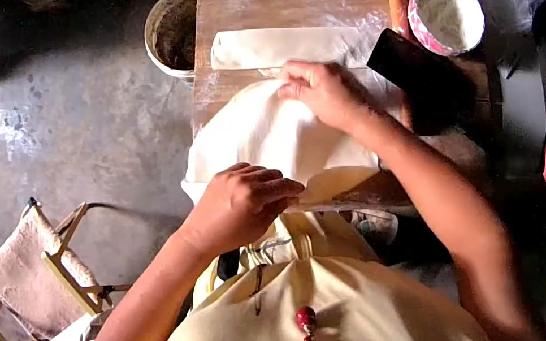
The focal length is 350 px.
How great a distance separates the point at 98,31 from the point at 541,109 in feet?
5.670

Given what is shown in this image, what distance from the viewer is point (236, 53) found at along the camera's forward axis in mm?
516

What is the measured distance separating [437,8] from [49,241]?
1287 mm

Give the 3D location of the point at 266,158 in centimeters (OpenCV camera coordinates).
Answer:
(-0.9, -1.7, 50.2)

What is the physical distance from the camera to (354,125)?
40.2 cm

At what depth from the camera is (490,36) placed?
1.729ft

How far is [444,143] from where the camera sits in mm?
523

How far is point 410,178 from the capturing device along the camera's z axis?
0.379 metres

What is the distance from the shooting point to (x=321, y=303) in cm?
28.7

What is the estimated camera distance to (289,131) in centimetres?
48.8

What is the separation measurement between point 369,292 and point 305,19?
0.425 m

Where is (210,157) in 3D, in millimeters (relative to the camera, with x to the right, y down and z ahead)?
(-92, -18, 508)

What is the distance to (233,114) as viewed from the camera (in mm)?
488

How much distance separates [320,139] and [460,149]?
0.246 metres

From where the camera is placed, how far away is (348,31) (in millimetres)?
510

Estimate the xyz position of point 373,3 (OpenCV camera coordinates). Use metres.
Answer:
(0.175, -0.277, 0.524)

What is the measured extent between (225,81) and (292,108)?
119 mm

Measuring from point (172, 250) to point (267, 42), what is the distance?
33.7 centimetres
